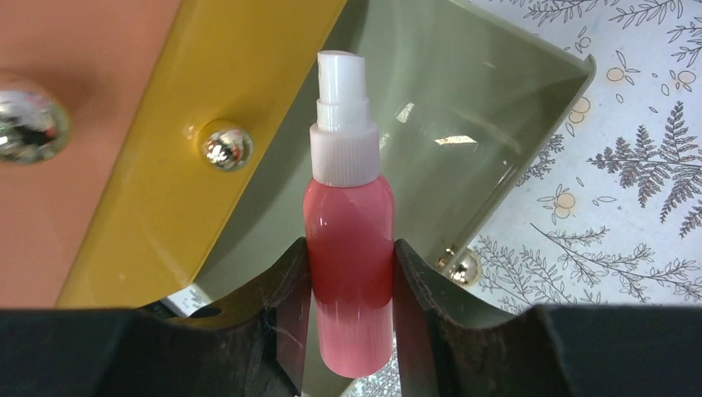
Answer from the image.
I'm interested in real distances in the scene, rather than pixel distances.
Between the spot at 415,179 and the spot at 163,294, the distance is 17.7 centimetres.
Between the spot at 110,260 and the spot at 194,125, the distance is 7.0 centimetres.
Between the spot at 435,213 and the spot at 169,54, the distance is 19.3 centimetres.
Out of the spot at 435,213 and the spot at 194,125, closest to the camera is the spot at 194,125.
